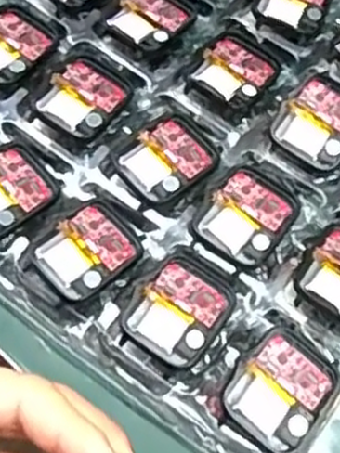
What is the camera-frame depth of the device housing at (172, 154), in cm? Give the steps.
Edges: (133, 189), (194, 128)
Real size across the line of sight ≈ 4.0 cm
Apparent size = √((194 - 133)² + (189 - 128)²) = 86 px
Focal length ≈ 720 px
Depth = focal length × real size / apparent size = 720 × 4.0 / 86 = 33.5 cm
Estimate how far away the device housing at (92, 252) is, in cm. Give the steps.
Edges: (48, 282), (120, 220)
Real size across the line of sight ≈ 4.2 cm
Apparent size = √((120 - 48)² + (282 - 220)²) = 95 px
Depth = focal length × real size / apparent size = 720 × 4.2 / 95 = 31.8 cm
